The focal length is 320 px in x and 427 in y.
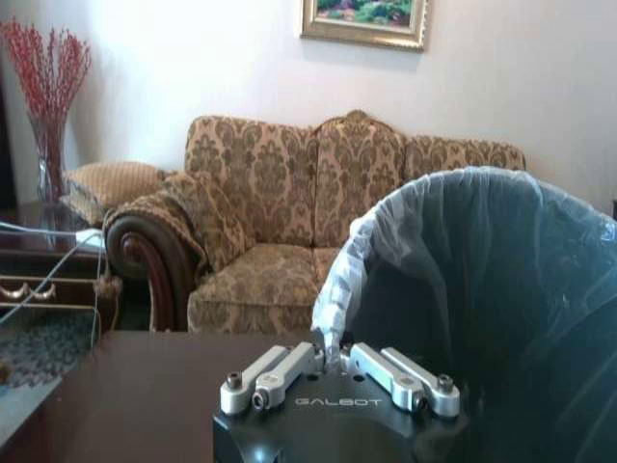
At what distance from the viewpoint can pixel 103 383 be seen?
2.195ft

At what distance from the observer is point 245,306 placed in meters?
1.242

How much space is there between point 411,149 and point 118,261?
5.238ft

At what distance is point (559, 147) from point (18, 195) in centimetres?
374.1

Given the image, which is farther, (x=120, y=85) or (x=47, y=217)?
(x=120, y=85)

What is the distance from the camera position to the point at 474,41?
2.116 metres

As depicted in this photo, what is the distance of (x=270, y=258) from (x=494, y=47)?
6.138 feet

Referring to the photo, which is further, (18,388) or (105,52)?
(105,52)

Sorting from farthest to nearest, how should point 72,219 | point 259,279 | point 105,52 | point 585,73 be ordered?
point 585,73 > point 105,52 > point 72,219 > point 259,279

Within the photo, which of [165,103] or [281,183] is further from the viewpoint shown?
[165,103]

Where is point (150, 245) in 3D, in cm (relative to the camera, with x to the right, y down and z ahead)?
(-64.0, 3.4, 121.8)

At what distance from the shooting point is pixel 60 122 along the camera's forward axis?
1.842 meters

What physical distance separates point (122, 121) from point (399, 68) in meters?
1.833

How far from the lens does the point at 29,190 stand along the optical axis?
2.046 m

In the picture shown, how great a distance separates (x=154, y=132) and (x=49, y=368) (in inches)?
45.15

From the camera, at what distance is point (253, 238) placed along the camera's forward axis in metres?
1.741

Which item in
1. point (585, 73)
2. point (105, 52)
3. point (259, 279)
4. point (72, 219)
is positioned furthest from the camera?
point (585, 73)

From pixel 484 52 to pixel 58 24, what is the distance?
2.733m

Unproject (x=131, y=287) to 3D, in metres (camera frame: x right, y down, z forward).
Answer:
(-0.768, 0.170, 1.304)

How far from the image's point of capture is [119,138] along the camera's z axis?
2.020m

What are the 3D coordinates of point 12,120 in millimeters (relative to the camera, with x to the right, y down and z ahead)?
(-1924, -540, 1976)

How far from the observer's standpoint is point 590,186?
7.663 feet

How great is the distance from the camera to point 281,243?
180.1cm
